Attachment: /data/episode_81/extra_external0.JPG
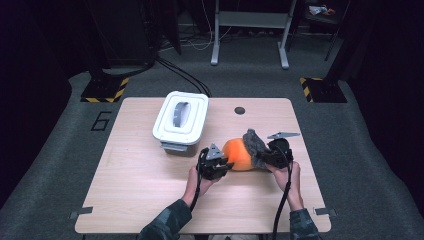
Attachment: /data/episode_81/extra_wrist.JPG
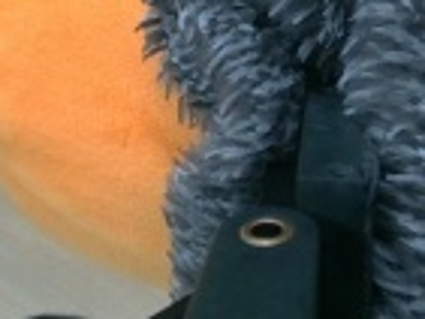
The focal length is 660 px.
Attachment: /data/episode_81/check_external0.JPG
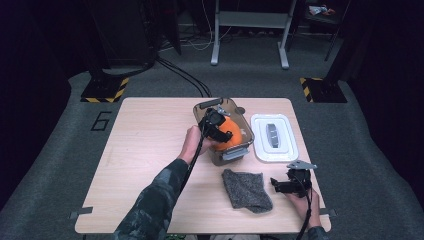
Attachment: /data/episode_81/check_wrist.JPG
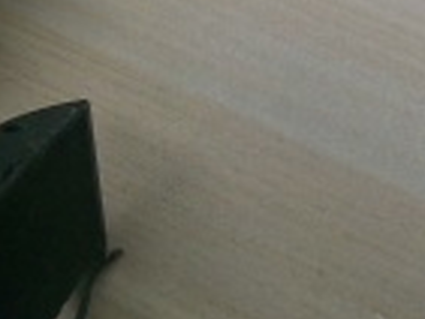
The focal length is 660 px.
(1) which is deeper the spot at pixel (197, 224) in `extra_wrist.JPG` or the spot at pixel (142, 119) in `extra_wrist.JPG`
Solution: Of the spot at pixel (197, 224) in `extra_wrist.JPG` and the spot at pixel (142, 119) in `extra_wrist.JPG`, the one farther from the camera is the spot at pixel (142, 119) in `extra_wrist.JPG`.
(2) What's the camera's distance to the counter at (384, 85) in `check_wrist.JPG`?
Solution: In camera coordinates, the counter at (384, 85) in `check_wrist.JPG` has a depth of 10.6 centimeters.
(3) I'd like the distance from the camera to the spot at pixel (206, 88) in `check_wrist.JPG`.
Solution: The z-distance from the camera to the spot at pixel (206, 88) in `check_wrist.JPG` is 11.2 centimeters.
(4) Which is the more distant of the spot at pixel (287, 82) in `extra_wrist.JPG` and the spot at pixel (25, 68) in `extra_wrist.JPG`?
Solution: Comparing the spot at pixel (25, 68) in `extra_wrist.JPG` and the spot at pixel (287, 82) in `extra_wrist.JPG`, the more distant object is the spot at pixel (25, 68) in `extra_wrist.JPG`.
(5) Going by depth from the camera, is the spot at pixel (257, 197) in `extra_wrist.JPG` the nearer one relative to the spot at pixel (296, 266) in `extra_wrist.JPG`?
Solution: No.
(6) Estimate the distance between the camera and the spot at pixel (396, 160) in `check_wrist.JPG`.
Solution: The spot at pixel (396, 160) in `check_wrist.JPG` sits 10.1 centimeters from the camera.
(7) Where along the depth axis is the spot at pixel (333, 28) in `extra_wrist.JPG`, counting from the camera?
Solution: The camera is separated from the spot at pixel (333, 28) in `extra_wrist.JPG` by 8.4 centimeters.
